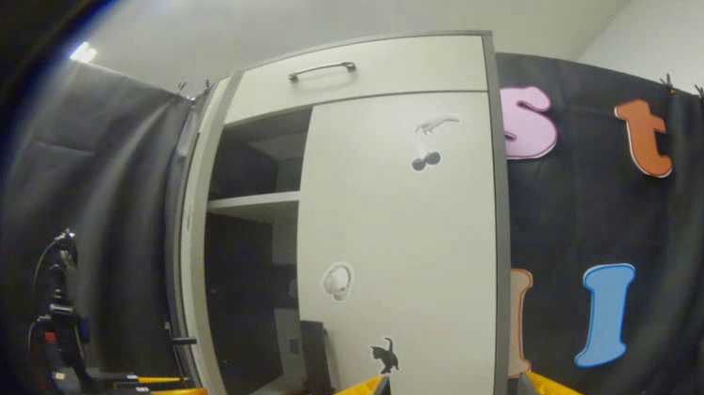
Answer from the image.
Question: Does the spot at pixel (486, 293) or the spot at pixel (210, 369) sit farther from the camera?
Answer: The spot at pixel (210, 369)

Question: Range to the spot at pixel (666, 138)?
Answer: 476 millimeters

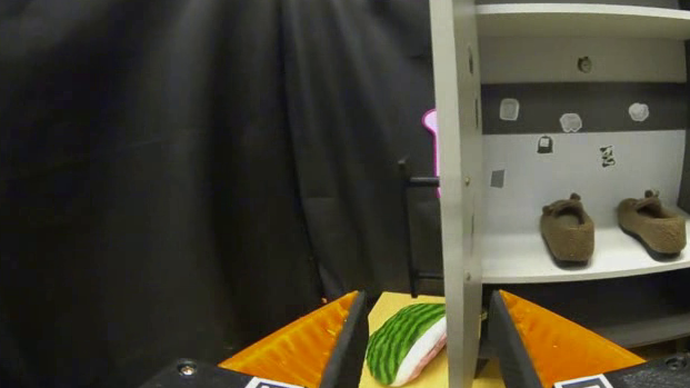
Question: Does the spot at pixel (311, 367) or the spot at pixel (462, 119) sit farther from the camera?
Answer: The spot at pixel (462, 119)

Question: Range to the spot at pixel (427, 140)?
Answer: 786 millimeters

